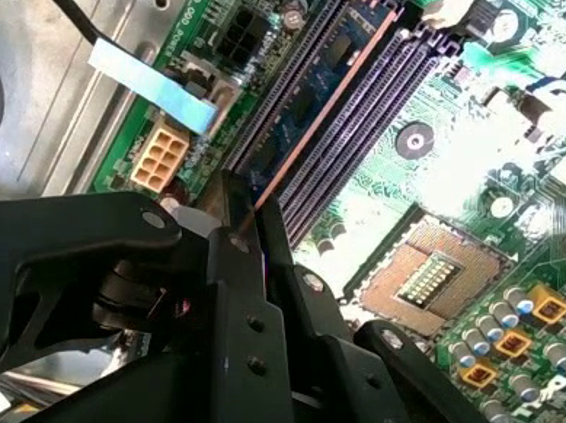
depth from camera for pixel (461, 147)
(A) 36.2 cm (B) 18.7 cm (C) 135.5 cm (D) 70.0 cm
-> (B) 18.7 cm
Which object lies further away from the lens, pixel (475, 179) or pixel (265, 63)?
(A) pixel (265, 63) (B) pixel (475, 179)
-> (B) pixel (475, 179)
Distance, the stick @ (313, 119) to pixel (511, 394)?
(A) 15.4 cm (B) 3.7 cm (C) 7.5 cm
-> (A) 15.4 cm
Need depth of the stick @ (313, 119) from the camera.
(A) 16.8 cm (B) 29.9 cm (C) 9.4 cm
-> (A) 16.8 cm
